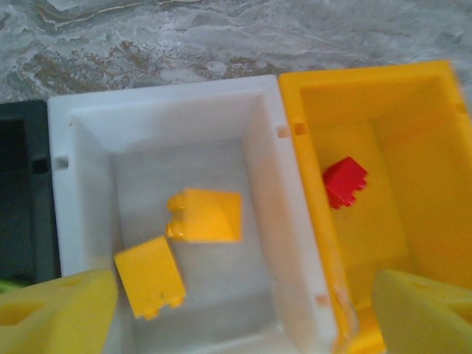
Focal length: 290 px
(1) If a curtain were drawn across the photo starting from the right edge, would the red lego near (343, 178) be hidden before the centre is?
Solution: Yes.
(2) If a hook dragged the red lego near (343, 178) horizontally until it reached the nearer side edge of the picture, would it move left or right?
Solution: Right.
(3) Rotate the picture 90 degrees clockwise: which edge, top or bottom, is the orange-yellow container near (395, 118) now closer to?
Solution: Bottom.
